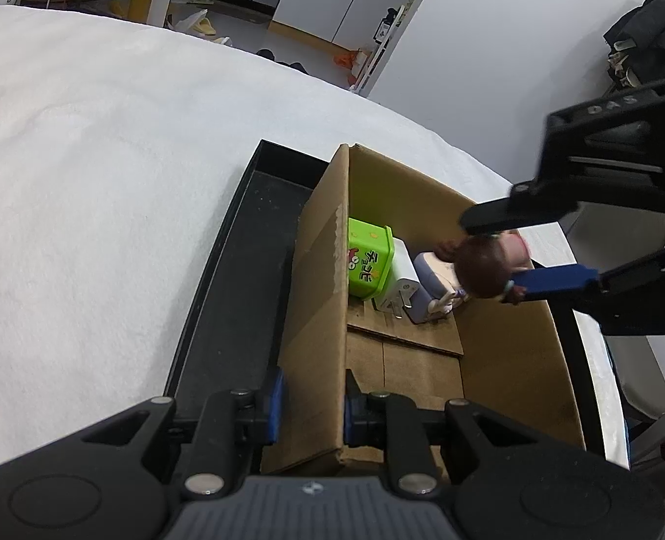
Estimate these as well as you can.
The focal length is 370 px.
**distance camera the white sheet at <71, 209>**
22.8 cm.

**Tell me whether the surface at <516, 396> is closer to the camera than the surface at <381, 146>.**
Yes.

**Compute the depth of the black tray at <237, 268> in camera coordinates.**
25.5 cm.

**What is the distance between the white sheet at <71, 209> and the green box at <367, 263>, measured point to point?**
22.8 cm.

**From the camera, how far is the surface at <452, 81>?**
135.1 cm.

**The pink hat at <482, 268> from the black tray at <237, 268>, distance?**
16.6 cm.

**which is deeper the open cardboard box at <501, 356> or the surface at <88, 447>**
The open cardboard box at <501, 356>.

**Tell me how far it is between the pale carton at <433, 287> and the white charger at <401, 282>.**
2.6 cm.

